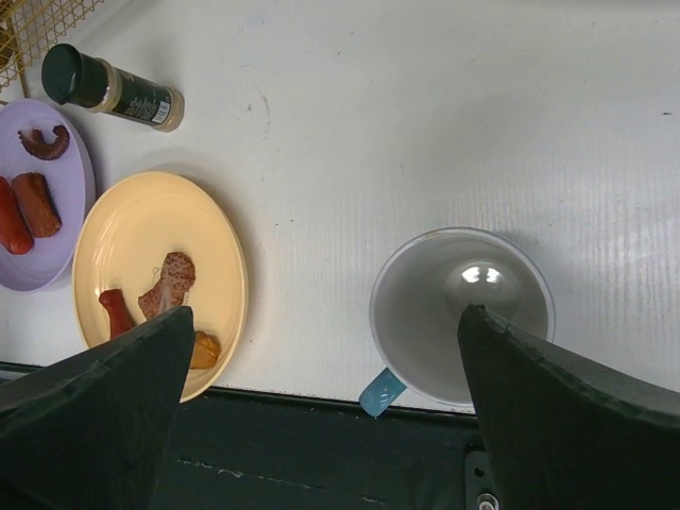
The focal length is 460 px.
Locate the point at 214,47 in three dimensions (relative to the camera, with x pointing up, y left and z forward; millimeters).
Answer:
(178, 108, 390)

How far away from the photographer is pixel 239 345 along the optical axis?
1.261 feet

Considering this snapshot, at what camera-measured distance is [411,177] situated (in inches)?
12.69

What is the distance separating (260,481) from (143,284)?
0.671 ft

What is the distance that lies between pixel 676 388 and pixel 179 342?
275 mm

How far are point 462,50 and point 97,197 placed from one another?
0.363 metres

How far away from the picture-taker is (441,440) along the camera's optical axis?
31.9 centimetres

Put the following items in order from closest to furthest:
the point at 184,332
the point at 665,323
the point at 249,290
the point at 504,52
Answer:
the point at 184,332 < the point at 665,323 < the point at 504,52 < the point at 249,290

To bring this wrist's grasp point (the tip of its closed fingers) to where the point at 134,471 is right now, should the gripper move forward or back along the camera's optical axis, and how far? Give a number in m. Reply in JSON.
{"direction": "back", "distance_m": 0.047}

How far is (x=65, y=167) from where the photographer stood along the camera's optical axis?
46.4 cm

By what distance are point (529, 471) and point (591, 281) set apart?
21.4 centimetres

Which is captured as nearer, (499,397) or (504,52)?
(499,397)

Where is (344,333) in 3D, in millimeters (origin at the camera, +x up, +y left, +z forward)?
(-59, -3, 345)

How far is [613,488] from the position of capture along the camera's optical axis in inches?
2.74

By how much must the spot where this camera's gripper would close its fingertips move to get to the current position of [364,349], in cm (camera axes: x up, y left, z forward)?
(-5.0, -2.3, 18.9)

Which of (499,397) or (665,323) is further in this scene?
(665,323)

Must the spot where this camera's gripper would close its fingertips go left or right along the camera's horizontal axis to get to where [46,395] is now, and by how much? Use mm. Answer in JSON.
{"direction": "left", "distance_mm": 45}

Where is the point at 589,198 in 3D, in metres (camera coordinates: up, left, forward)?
(0.034, -0.150, 0.279)

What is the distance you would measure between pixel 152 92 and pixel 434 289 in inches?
10.88

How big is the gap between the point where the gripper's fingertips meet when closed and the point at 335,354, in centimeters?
20.7

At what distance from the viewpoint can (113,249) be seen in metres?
0.430

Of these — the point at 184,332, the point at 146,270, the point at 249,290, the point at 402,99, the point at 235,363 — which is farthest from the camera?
the point at 146,270

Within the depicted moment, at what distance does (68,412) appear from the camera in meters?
0.076

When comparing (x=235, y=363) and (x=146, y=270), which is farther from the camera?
(x=146, y=270)

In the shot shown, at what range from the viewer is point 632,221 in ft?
0.885

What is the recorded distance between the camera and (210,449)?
1.311 ft

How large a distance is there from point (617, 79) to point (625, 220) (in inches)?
3.28
